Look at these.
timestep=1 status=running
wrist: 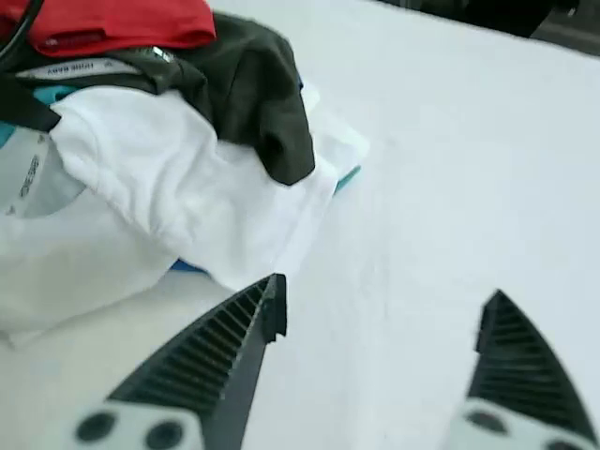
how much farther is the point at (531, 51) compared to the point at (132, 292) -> 171 mm farther.
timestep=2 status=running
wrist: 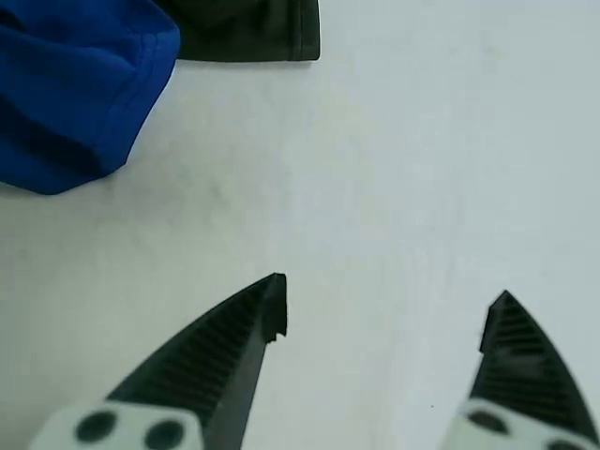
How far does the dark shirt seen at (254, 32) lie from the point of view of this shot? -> Looks like 258 mm.
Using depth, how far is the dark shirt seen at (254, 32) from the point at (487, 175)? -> Just about 169 mm.
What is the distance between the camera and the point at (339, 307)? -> It's 245 mm away.
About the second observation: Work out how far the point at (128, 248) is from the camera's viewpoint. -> Close to 234 mm.
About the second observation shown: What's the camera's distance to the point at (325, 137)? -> About 258 mm from the camera.
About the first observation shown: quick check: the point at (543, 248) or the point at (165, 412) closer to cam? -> The point at (165, 412) is nearer the lens.
